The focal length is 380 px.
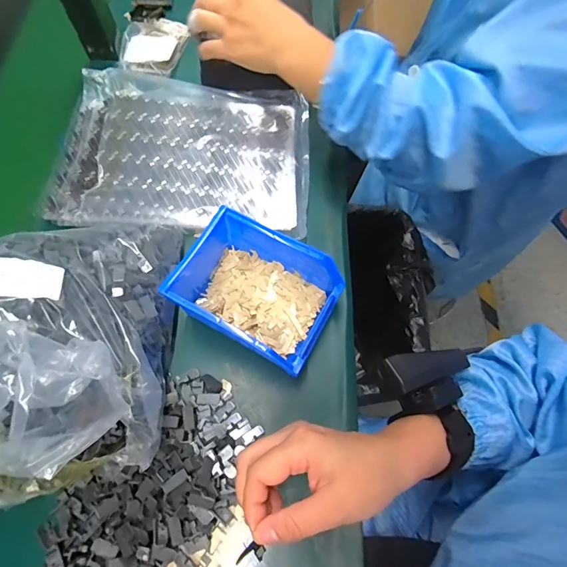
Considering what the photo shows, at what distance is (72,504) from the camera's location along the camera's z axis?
0.32m

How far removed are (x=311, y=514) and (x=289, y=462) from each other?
32 mm

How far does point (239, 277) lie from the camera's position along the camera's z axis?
40.2 centimetres

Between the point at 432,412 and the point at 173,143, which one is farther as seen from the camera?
the point at 173,143

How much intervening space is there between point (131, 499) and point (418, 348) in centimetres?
39.7

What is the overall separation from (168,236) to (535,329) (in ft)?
1.20

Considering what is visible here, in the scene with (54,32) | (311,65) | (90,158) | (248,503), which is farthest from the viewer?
(54,32)

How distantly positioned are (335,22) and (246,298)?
495 millimetres

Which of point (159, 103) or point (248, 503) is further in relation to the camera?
point (159, 103)

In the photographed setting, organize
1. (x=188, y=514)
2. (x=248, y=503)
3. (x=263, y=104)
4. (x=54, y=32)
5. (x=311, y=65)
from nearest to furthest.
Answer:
(x=248, y=503) < (x=188, y=514) < (x=311, y=65) < (x=263, y=104) < (x=54, y=32)

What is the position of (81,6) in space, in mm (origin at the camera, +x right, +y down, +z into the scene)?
(-248, -340, 470)

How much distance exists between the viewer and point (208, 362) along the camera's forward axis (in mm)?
379

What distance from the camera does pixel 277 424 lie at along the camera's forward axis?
35.8 cm

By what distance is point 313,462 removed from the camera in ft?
0.79

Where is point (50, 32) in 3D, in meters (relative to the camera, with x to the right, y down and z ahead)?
(-0.341, -0.368, 0.562)

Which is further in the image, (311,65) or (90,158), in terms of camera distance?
(90,158)

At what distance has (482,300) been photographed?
1.22 m

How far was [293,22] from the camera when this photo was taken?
0.41 metres

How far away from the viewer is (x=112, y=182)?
444 mm

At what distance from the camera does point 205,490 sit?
1.049 ft

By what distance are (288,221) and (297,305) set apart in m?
0.11

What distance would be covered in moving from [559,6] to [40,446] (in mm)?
486

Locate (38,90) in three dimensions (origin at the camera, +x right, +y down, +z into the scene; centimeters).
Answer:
(-36.2, -28.5, 56.7)
